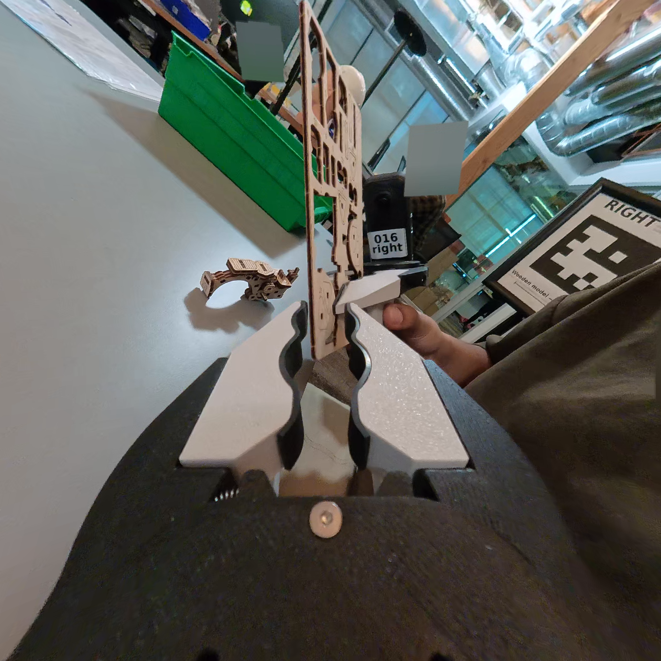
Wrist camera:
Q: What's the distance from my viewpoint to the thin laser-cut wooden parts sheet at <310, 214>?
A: About 0.135 m.
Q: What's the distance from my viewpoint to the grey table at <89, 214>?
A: About 0.204 m.
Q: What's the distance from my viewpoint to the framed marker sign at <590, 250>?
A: About 0.589 m.
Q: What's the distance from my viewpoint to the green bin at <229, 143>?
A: About 0.427 m.
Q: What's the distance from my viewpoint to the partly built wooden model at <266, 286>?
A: About 0.256 m.
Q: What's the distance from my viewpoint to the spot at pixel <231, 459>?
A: About 0.064 m.
